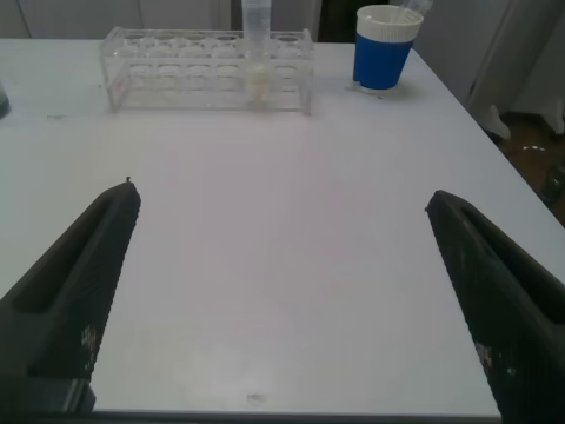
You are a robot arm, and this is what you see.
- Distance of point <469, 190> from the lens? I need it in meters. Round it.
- I'd estimate 0.37 m.
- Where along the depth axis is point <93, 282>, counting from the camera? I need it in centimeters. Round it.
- 9 cm from the camera.
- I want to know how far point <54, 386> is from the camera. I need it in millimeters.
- I'd estimate 60 mm.
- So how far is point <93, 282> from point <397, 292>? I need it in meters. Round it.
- Just about 0.23 m.
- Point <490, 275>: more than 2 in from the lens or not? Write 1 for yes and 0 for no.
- 1
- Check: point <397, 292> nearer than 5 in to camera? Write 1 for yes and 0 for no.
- 0
